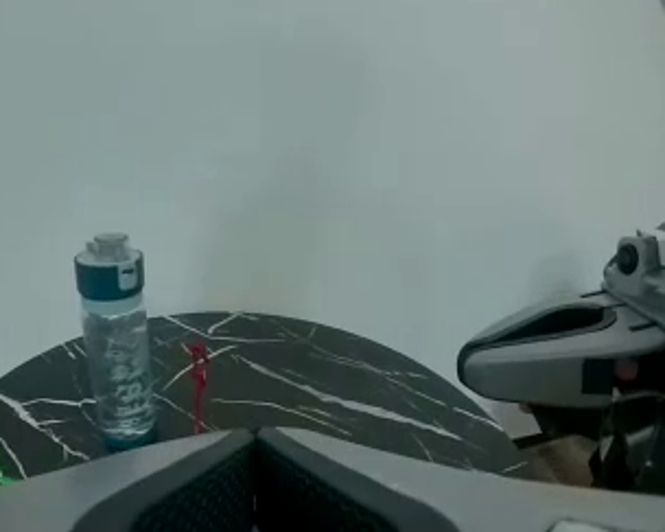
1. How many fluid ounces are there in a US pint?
There are 16 US fluid ounces in a US pint.
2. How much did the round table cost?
The photo doesn't show what the table cost, so I can't tell.
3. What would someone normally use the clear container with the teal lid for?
Carrying and drinking water
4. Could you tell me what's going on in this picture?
A clear bottle with a dark teal lid and a small red item sit on a round black table with white veins, in front of a pale wall, with grey gripper parts in the foreground and another grey device at the right.
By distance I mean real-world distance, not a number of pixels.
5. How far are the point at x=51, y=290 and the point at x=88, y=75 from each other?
Approx. 532 millimetres
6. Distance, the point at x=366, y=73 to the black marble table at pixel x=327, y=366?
Approx. 655 millimetres
